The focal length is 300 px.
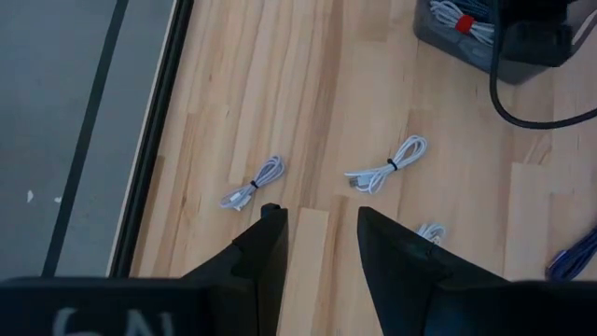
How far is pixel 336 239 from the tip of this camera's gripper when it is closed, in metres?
0.332

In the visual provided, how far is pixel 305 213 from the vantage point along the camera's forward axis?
443 mm

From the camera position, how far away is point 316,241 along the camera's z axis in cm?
43.4

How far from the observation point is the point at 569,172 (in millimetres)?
394

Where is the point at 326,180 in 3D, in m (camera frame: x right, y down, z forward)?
(0.039, 0.014, 0.446)

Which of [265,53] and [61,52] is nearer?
[265,53]

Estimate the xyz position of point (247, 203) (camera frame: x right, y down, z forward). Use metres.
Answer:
(-0.081, 0.050, 0.460)

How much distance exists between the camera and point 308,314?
419 millimetres

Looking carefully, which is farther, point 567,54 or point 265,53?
point 265,53

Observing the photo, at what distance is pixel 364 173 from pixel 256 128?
0.182 metres

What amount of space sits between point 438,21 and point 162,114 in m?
0.458

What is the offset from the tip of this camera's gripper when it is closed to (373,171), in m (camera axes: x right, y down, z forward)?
(0.091, -0.019, 0.311)

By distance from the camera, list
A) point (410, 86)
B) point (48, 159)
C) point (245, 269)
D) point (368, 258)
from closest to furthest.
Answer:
point (245, 269) < point (368, 258) < point (410, 86) < point (48, 159)

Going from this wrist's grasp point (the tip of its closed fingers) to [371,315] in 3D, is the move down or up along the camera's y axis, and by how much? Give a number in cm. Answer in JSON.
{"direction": "down", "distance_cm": 17.7}

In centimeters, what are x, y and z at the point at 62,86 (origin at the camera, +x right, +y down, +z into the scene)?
(-137.1, -48.6, 171.5)

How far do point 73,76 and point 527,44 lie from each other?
6.986 feet

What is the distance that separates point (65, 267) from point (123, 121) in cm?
80.6

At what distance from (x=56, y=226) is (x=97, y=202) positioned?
266mm

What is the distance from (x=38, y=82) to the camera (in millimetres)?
1748

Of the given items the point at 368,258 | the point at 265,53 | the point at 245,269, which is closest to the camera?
the point at 245,269

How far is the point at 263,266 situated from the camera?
6.5cm

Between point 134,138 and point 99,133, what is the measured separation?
22.7cm

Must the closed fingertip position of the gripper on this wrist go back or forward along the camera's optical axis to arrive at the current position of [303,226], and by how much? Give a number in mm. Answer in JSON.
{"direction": "forward", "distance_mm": 331}

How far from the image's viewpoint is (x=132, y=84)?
163.6cm

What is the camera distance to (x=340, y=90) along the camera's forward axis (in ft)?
1.530

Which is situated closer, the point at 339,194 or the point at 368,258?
the point at 368,258

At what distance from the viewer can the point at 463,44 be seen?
16.92 inches
